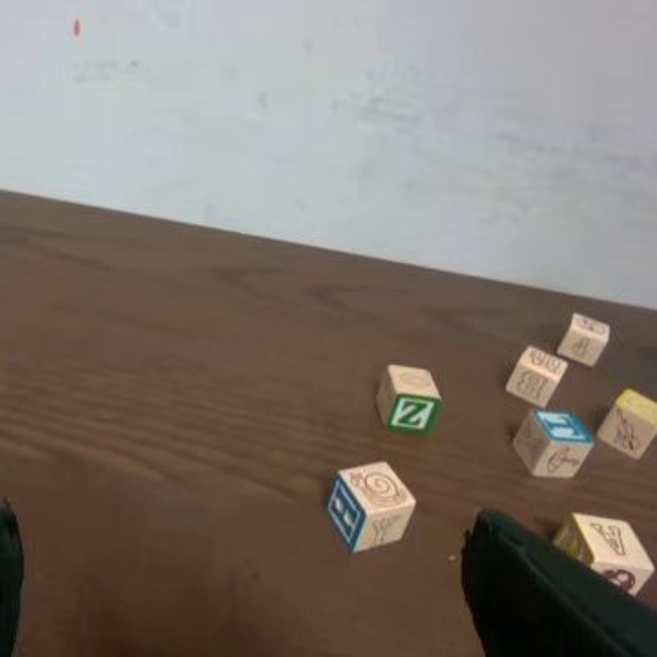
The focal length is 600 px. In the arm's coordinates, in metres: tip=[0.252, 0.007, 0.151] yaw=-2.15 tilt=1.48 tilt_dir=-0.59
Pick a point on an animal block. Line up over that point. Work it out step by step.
Animal block: at (409, 400)
Spot straight below the gripper: below the picture
Error right in the picture ~ 0.128 m
Error up in the picture ~ 0.230 m
Picture right, in the arm's axes = (cos(yaw), sin(yaw)) = (cos(-2.15), sin(-2.15)) = (-0.547, -0.837)
Picture up, in the arm's axes = (-sin(yaw), cos(yaw)) = (0.837, -0.547)
Move = error right * picture right + error up * picture up = 0.128 * (-0.547, -0.837) + 0.230 * (0.837, -0.547) = (0.122, -0.233) m
Target = tip + move = (0.252, 0.007) + (0.122, -0.233) = (0.374, -0.226) m
Length of the move = sqrt(0.122**2 + (-0.233)**2) = 0.263 m
Lined up before the move (within 0.02 m)? 0.263 >= 0.02, so no
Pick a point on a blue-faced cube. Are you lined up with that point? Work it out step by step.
Blue-faced cube: at (552, 440)
Spot straight below the gripper: below the picture
Error right in the picture ~ 0.208 m
Error up in the picture ~ 0.201 m
Picture right, in the arm's axes = (cos(yaw), sin(yaw)) = (cos(-2.15), sin(-2.15)) = (-0.547, -0.837)
Picture up, in the arm's axes = (-sin(yaw), cos(yaw)) = (0.837, -0.547)
Move = error right * picture right + error up * picture up = 0.208 * (-0.547, -0.837) + 0.201 * (0.837, -0.547) = (0.054, -0.284) m
Target = tip + move = (0.252, 0.007) + (0.054, -0.284) = (0.306, -0.277) m
Length of the move = sqrt(0.054**2 + (-0.284)**2) = 0.289 m
Lined up (within 0.02 m)? 0.289 >= 0.02, so no
